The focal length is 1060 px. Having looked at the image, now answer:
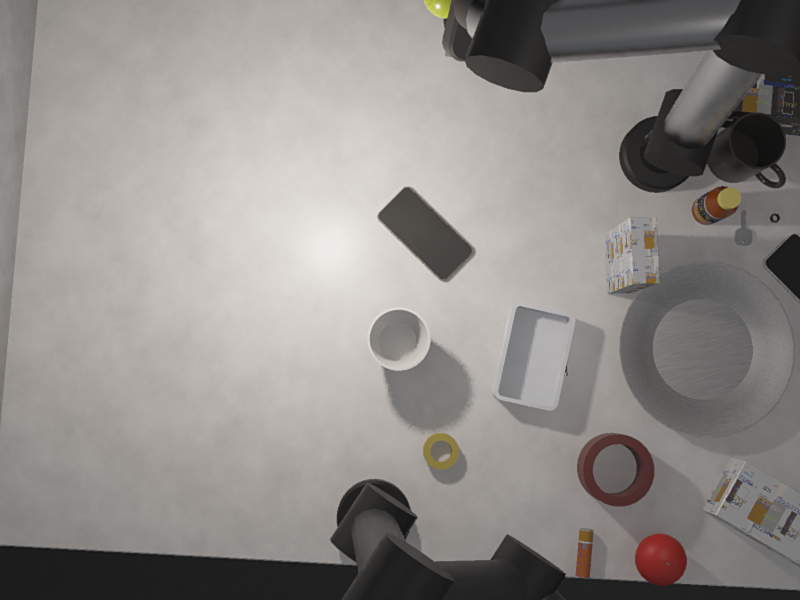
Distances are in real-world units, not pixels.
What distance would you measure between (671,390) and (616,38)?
70.6 cm

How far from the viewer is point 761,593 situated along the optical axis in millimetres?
2366

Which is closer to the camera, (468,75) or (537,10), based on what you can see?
(537,10)

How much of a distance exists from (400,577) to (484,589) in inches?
5.95

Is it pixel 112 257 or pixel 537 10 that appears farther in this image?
pixel 112 257

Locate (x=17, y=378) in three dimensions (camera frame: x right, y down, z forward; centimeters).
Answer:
(-57.2, 11.7, 158.2)

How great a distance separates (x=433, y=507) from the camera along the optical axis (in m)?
1.581

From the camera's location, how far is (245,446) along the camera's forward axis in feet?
5.190

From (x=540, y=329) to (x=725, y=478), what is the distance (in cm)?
35.0

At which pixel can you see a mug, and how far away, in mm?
(750, 146), 1630 mm

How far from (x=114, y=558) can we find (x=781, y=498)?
146.2 cm

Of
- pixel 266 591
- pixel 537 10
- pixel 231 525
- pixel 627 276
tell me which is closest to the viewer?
pixel 537 10

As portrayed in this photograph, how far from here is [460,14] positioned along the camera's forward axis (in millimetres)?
1181

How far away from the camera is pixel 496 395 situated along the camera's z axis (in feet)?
5.115

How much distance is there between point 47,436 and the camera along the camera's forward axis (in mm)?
1576

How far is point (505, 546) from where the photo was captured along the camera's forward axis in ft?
4.063

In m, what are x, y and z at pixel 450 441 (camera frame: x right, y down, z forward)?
(0.075, 0.210, 1.570)

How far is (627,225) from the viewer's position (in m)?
1.469
